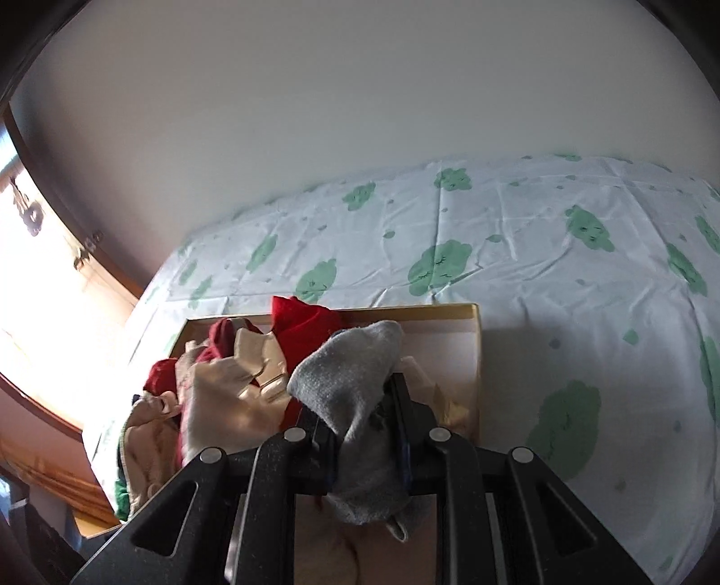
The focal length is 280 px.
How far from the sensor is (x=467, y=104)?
250 mm

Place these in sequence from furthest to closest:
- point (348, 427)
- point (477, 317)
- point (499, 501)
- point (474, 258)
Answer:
point (474, 258), point (477, 317), point (348, 427), point (499, 501)

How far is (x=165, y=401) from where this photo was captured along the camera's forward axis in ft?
0.58

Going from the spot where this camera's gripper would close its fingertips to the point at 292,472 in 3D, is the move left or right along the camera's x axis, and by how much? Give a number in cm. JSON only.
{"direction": "left", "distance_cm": 2.1}

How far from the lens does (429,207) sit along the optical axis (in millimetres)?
279

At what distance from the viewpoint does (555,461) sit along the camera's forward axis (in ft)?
0.35

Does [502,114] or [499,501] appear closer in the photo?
[499,501]

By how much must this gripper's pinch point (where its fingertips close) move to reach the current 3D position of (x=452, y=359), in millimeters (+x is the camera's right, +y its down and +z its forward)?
(55, -5, 37)

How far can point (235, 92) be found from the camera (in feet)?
0.92

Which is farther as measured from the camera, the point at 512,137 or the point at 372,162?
the point at 372,162

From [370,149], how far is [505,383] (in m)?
0.34

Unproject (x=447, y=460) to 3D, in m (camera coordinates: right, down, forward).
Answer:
(0.023, 0.042, 0.066)

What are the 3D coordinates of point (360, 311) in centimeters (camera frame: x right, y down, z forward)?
(-0.1, 0.2, 19.9)

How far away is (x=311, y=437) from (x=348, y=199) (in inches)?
13.17

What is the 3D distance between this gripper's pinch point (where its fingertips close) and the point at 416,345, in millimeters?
65

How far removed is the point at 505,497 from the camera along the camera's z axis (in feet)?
0.19

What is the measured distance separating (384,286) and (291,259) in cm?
13.6

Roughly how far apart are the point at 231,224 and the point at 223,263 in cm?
12.9

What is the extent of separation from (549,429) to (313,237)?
30.7cm

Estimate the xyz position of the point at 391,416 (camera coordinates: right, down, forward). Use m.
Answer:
(0.010, 0.038, 0.092)

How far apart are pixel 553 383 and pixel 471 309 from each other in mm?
72

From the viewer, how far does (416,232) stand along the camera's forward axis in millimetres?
262

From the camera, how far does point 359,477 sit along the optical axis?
0.08 meters

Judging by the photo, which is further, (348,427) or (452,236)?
(452,236)

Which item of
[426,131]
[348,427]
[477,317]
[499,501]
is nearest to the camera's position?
[499,501]

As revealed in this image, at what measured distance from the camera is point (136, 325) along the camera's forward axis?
418 millimetres

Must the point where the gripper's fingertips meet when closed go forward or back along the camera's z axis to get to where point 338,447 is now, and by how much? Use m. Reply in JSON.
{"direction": "back", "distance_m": 0.048}
